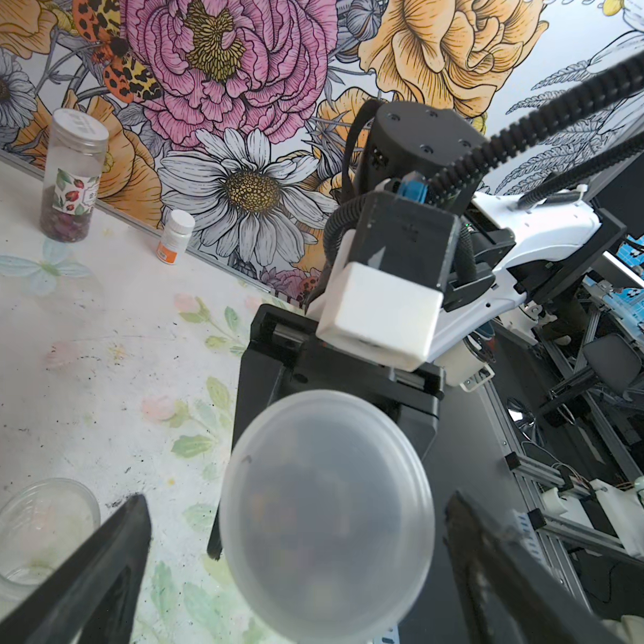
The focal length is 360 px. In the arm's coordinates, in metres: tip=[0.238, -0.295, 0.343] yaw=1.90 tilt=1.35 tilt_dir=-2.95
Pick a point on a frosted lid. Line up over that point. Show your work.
Frosted lid: at (326, 517)
Spot straight below the gripper: (304, 516)
Gap right in the picture ≈ 0.003 m
Gap up in the picture ≈ -0.002 m
Picture right, in the arm's axes = (cos(yaw), sin(yaw)) = (cos(1.90), sin(1.90)) = (-0.323, 0.946)
Picture up, in the arm's axes = (-sin(yaw), cos(yaw)) = (-0.946, -0.323)
Move = gap right × picture right + gap up × picture up = 0.003 × (-0.323, 0.946) + (-0.002) × (-0.946, -0.323) = (0.001, 0.003) m
New position = tip + move = (0.238, -0.295) + (0.001, 0.003) = (0.239, -0.292) m
Length of the move = √(0.001² + 0.003²) = 0.003 m
Lined up to begin with (within 0.02 m)? 0.003 < 0.02, so yes
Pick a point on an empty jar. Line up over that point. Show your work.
Empty jar: at (42, 535)
Spot straight below the gripper: (304, 516)
Gap right in the picture ≈ -0.062 m
Gap up in the picture ≈ 0.034 m, ignoring height (the point only appears below the landing spot because of the viewpoint)
Picture right, in the arm's axes = (cos(yaw), sin(yaw)) = (cos(1.90), sin(1.90)) = (-0.323, 0.946)
Picture up, in the arm's axes = (-sin(yaw), cos(yaw)) = (-0.946, -0.323)
Move = gap right × picture right + gap up × picture up = -0.062 × (-0.323, 0.946) + 0.034 × (-0.946, -0.323) = (-0.012, -0.070) m
New position = tip + move = (0.238, -0.295) + (-0.012, -0.070) = (0.226, -0.365) m
Length of the move = √((-0.012)² + (-0.070)²) = 0.071 m
Lined up to begin with (within 0.02 m)? 0.071 ≥ 0.02, so no
